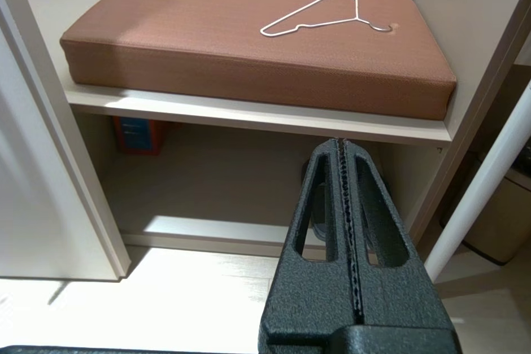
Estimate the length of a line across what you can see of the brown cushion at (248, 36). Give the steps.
Actual size ≈ 65.9 cm
Edges: (78, 19), (443, 57)
Apparent size = √((443 - 78)² + (57 - 19)²) = 367 px
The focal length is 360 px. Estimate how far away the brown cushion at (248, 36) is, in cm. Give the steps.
Depth = focal length · actual size / apparent size = 360 · 65.9 / 367 = 64.6 cm
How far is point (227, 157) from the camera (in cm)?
105.3
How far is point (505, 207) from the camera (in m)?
0.86
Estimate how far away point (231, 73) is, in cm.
62.1
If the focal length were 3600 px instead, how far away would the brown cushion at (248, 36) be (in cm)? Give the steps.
Depth = focal length · actual size / apparent size = 3600 · 65.9 / 367 = 646.4 cm
